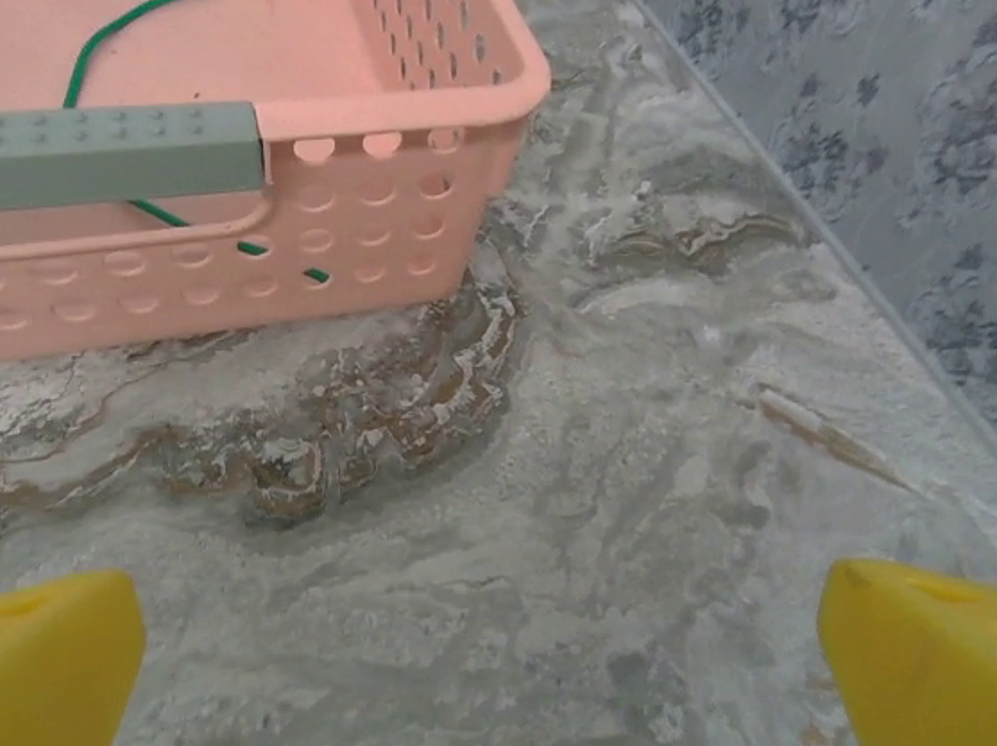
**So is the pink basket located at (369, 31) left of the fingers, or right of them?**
left

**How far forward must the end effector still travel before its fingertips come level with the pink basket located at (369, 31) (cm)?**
23.6

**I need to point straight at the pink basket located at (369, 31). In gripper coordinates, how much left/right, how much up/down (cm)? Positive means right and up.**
-4.2, 6.3

